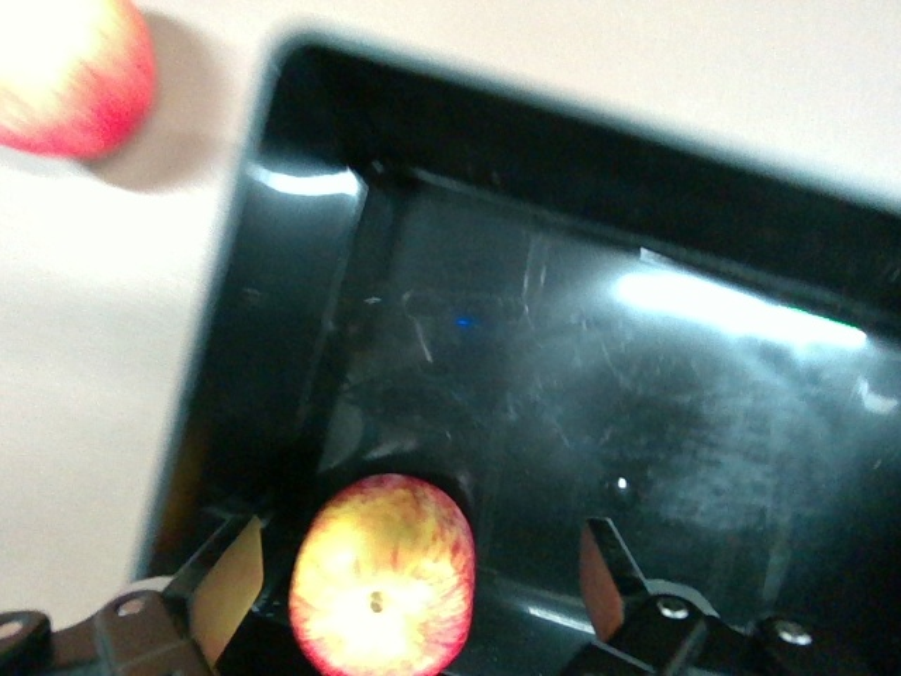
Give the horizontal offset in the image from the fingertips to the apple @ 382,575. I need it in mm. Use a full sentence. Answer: For the fingers to line up with the apple @ 382,575, the hand should shift 15 mm left.
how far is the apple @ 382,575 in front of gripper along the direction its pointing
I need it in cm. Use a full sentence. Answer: Along the gripper's pointing direction, the apple @ 382,575 lies ahead of the fingertips by 2.3 cm.
